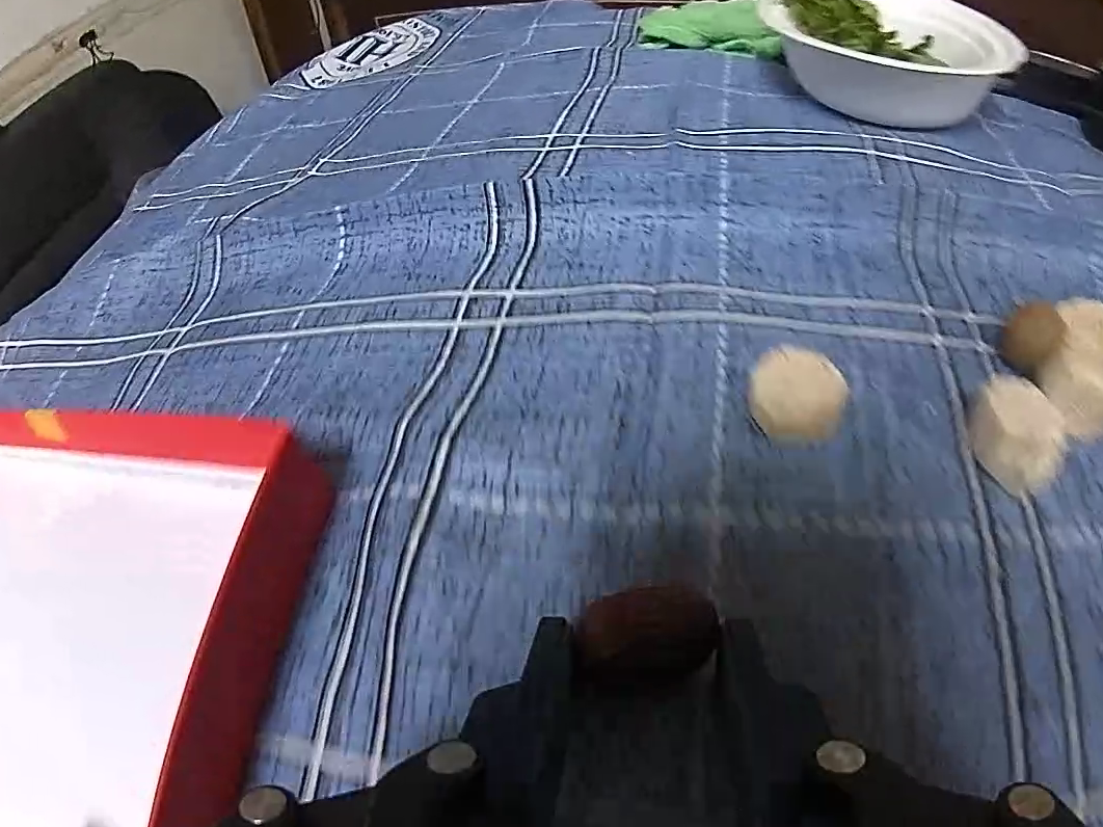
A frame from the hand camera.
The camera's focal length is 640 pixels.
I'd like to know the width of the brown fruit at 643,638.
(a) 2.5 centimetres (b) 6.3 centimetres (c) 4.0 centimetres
a
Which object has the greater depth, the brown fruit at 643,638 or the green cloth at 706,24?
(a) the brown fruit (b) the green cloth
b
